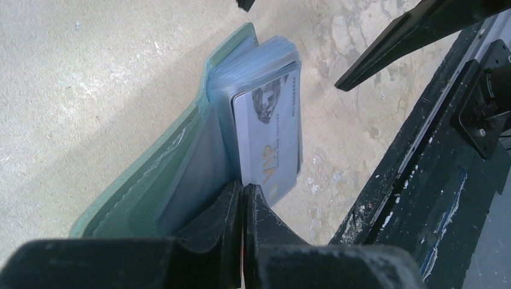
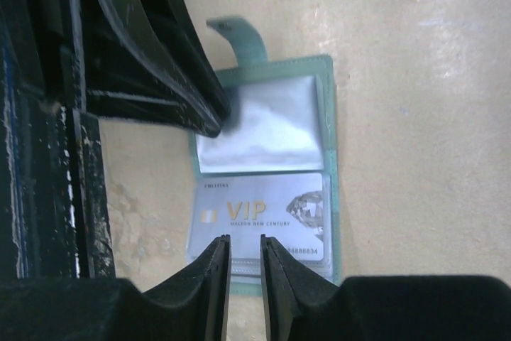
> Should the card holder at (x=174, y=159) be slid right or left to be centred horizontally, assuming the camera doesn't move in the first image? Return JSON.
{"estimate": "right"}
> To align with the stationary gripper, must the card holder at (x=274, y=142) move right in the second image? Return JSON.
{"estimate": false}
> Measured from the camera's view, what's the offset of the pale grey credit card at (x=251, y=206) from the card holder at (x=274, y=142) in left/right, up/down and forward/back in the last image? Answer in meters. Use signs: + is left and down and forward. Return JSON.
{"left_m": 0.015, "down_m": 0.042, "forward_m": 0.002}
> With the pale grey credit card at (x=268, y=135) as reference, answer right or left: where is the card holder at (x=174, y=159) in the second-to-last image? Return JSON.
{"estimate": "left"}
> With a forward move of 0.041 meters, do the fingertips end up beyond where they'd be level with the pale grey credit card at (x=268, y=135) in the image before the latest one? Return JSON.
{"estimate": true}
